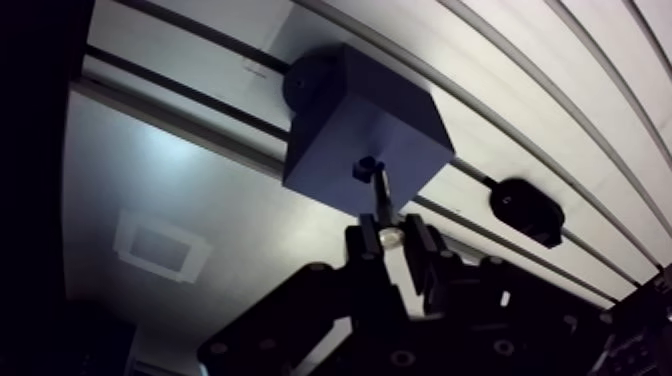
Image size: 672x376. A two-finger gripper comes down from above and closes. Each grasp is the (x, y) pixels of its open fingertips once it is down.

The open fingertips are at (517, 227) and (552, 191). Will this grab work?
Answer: Yes

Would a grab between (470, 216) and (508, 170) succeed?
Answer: No

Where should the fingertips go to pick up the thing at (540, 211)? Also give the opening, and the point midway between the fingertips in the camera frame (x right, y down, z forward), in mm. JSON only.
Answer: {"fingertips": [[520, 238], [566, 188]], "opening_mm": 74, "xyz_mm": [216, 22, 330]}

